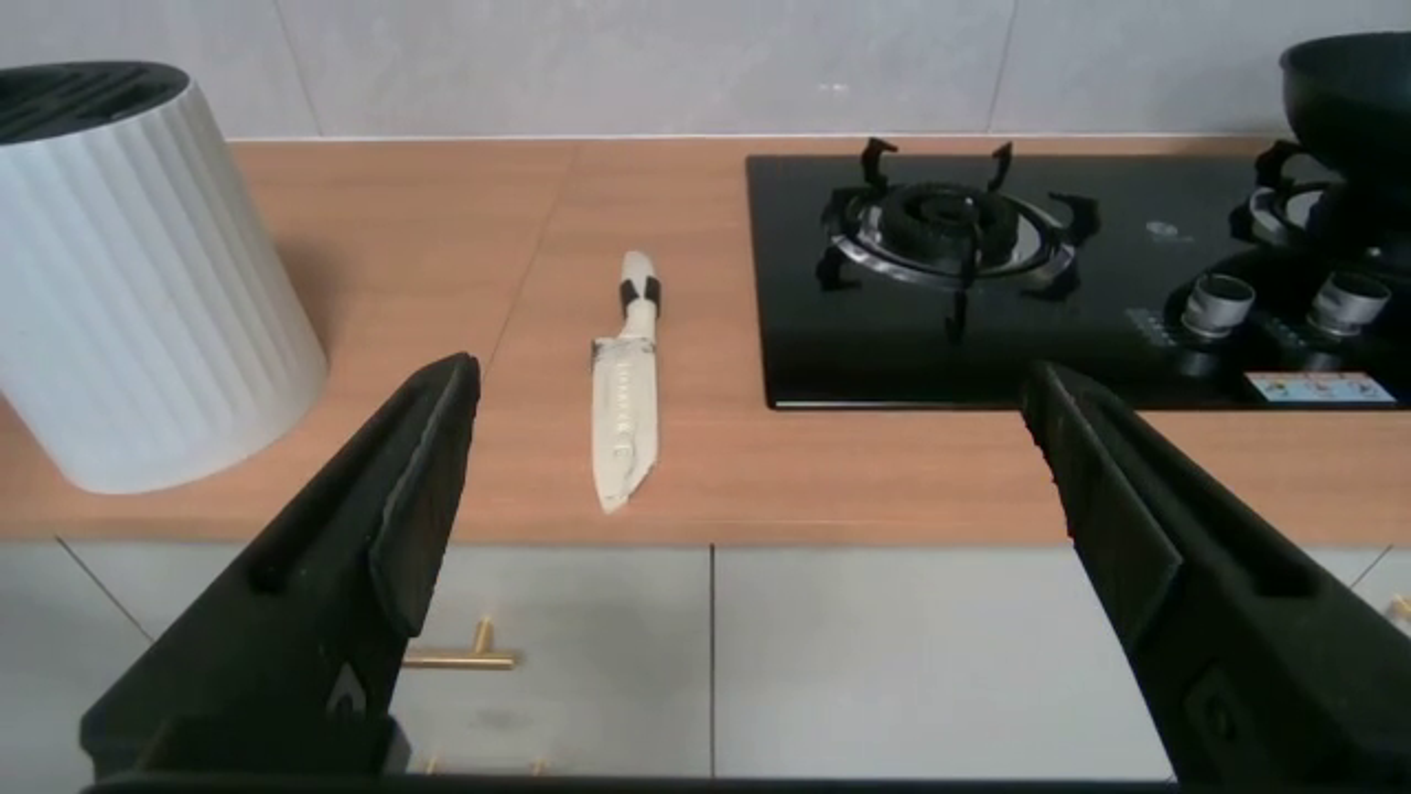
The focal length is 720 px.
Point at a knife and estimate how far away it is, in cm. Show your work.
Position in the image: (625, 356)
Edge pixels: (594, 382), (656, 383)
Apparent size = √((656 - 594)² + (383 - 382)²) = 62 px
Actual size ≈ 3.8 cm
Distance from the camera = focal length × actual size / apparent size = 720 × 3.8 / 62 = 44.1 cm
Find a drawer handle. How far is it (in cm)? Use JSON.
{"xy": [481, 658], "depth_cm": 48.8}
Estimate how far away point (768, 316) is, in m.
0.51
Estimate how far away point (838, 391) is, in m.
0.45
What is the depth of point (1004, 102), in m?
0.81
